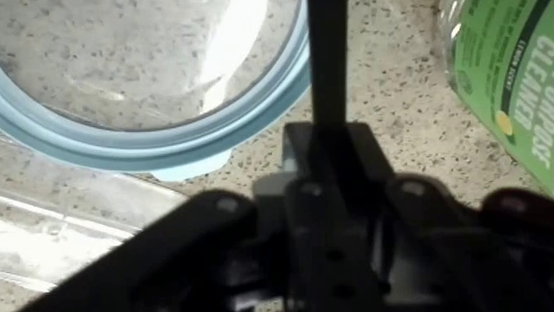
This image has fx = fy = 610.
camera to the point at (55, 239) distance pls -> 36.0 centimetres
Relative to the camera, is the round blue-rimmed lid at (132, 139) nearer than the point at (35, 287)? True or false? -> True
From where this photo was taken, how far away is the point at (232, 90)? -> 32.9 centimetres
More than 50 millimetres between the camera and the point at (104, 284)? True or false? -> True
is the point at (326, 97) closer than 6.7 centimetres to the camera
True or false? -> False
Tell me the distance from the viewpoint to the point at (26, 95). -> 29.5 centimetres
